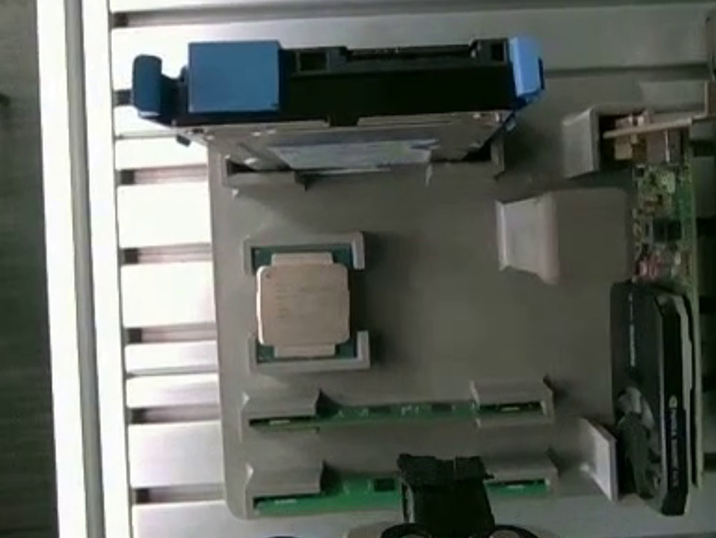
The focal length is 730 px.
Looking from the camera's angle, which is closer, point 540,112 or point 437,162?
point 437,162

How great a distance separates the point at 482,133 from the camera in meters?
0.247

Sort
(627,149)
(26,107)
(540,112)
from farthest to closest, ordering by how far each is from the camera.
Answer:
1. (26,107)
2. (540,112)
3. (627,149)

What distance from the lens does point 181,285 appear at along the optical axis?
0.375 metres

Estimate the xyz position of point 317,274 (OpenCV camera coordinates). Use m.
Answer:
(-0.019, 0.002, 0.349)

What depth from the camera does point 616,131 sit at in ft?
1.004

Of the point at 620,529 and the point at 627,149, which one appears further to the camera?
the point at 620,529

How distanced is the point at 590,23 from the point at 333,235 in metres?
0.169

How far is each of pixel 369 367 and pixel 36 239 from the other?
1.028 m

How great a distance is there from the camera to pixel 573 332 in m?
0.360

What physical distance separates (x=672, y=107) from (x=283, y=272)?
8.20 inches

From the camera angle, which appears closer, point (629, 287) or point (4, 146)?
point (629, 287)

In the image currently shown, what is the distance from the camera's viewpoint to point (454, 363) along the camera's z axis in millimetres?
363

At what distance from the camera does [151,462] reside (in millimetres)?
381

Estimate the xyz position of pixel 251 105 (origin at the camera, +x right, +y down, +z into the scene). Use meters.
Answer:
(-0.030, -0.047, 0.209)

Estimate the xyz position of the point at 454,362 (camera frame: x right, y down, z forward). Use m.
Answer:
(0.048, 0.045, 0.363)

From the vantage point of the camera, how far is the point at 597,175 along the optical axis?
34.5 centimetres

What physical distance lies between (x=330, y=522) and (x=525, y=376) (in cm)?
12.1

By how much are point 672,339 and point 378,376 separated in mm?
142

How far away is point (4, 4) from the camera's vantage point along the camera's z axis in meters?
1.230

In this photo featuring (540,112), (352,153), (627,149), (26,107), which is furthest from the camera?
(26,107)

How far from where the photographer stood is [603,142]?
1.060 feet

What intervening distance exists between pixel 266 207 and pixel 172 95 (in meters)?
0.150
